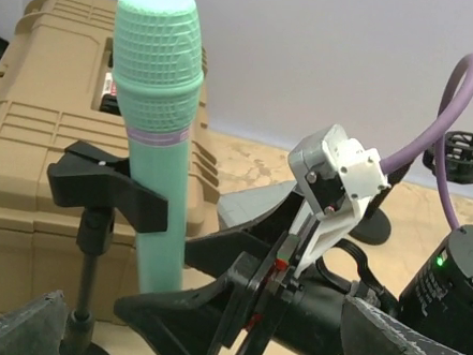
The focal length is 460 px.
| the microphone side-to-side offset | 2.4 cm left |
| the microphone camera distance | 20.6 cm |
